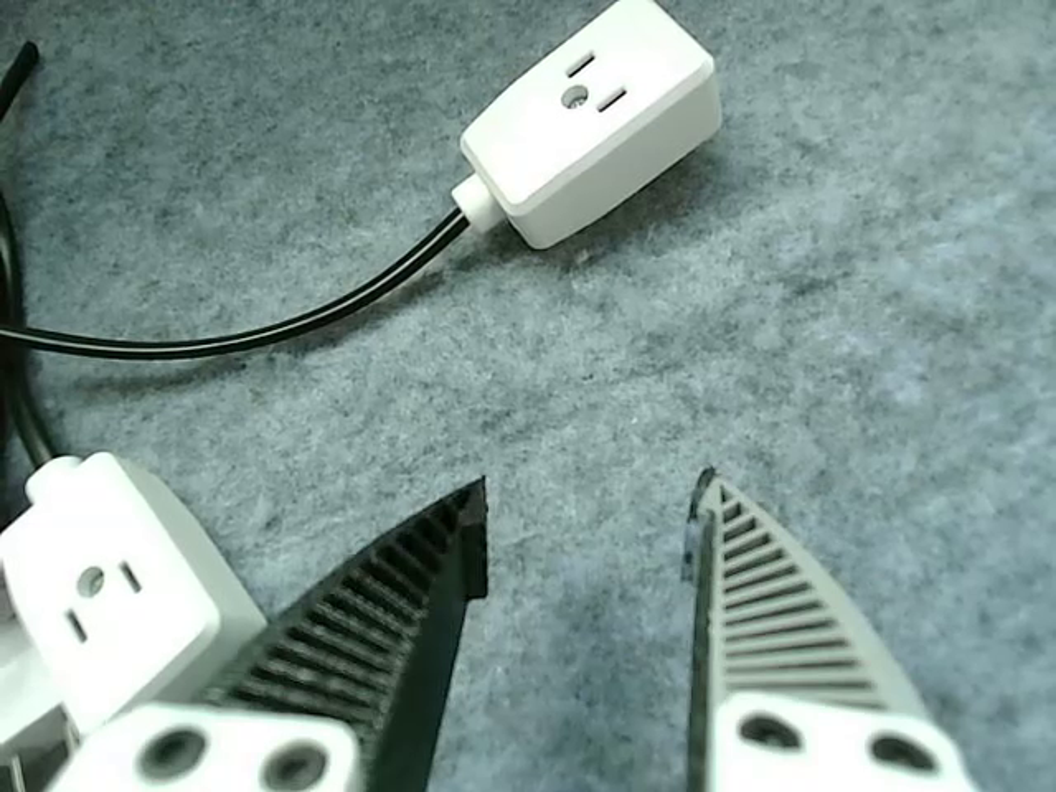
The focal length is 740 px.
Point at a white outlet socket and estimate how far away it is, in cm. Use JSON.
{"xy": [593, 119], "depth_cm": 14.4}
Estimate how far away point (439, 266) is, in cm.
16.5
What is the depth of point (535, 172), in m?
0.146
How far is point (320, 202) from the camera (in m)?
0.178
